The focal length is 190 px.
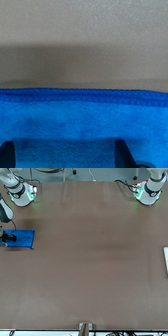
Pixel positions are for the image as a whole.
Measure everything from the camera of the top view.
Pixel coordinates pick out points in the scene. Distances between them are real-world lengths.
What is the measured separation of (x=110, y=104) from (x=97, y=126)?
0.020m

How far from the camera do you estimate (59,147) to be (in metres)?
0.152

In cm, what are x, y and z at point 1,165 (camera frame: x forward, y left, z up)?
(12.6, 5.4, -5.3)

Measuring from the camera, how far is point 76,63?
13.9 centimetres

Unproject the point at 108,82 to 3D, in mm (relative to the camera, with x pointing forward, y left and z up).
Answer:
(144, -18, 1)

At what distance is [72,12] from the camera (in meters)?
0.129

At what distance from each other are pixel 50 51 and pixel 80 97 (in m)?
0.039

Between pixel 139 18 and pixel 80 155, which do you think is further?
pixel 80 155

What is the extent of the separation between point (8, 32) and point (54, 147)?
9.3cm

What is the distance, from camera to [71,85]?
0.471 feet

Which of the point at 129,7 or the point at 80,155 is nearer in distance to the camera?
the point at 129,7

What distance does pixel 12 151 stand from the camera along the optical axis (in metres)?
0.146

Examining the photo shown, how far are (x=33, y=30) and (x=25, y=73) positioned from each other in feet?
0.104

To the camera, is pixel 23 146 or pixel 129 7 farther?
pixel 23 146

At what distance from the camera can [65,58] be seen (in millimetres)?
138

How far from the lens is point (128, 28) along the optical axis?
0.133m

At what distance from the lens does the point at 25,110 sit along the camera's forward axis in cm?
14.3
